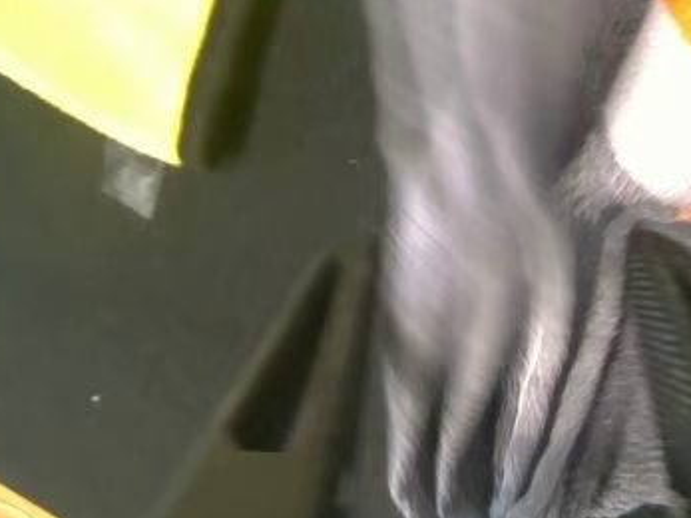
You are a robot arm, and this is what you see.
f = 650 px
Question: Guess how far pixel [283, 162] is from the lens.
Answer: Around 18.1 cm.

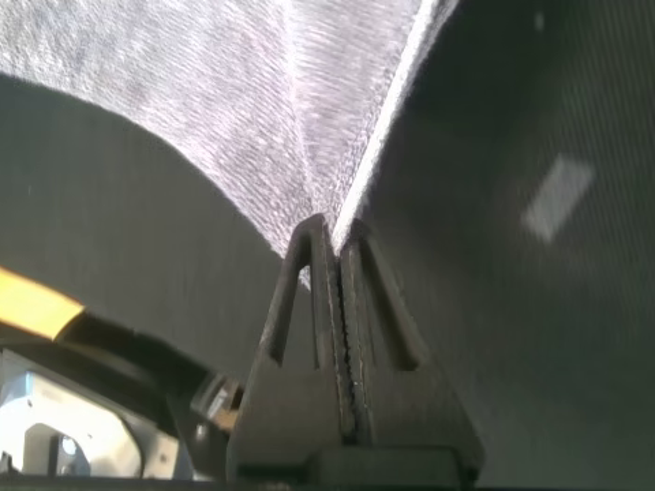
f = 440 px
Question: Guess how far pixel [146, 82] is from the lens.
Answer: Around 20.8 cm.

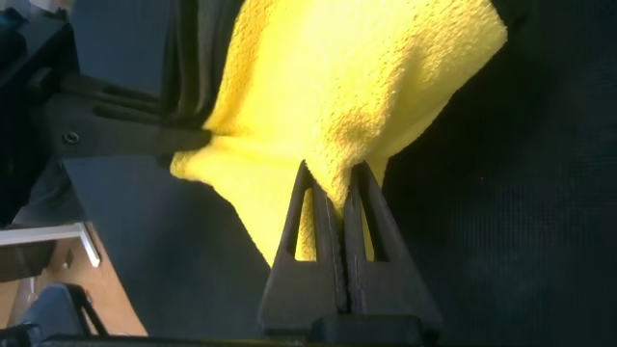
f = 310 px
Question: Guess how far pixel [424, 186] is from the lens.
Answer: Around 16.4 cm.

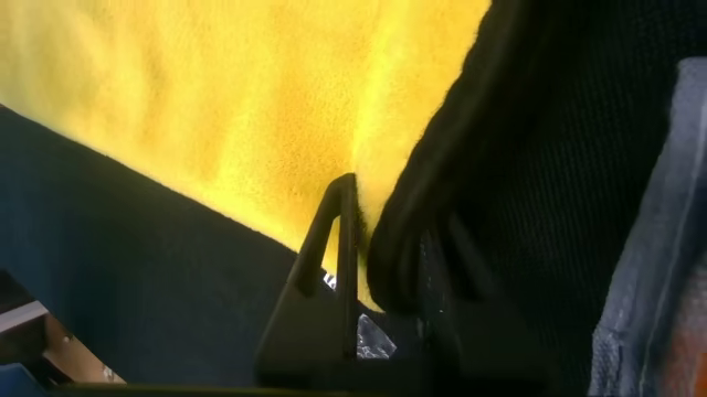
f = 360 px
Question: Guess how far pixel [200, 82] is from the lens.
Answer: Around 17.7 cm.

